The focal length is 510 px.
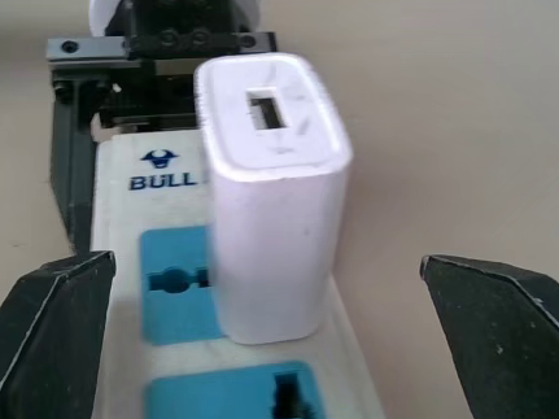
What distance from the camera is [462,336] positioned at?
92mm

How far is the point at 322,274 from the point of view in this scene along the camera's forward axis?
0.351 ft

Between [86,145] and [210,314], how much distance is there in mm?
78

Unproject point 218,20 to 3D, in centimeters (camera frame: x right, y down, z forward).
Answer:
(-2.1, -6.5, 17.6)

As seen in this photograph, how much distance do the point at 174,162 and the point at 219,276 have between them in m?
0.06

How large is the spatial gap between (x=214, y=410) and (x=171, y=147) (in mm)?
88

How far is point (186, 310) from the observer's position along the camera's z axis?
120 mm

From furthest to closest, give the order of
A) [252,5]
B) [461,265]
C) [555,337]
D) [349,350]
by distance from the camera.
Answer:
[252,5] > [349,350] > [461,265] > [555,337]

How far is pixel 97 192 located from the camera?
0.486 ft

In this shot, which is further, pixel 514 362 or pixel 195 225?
pixel 195 225

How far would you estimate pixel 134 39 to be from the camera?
0.17 m

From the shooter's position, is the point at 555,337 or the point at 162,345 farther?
the point at 162,345

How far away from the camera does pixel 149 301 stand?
12.1 cm

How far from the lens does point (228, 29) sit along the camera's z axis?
176 millimetres

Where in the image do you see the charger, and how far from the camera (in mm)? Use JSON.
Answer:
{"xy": [274, 199], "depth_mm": 93}

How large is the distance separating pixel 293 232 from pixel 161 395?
0.147 feet

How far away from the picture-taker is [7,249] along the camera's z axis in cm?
16.6

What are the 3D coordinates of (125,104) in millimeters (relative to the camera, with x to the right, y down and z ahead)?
(-58, -39, 188)
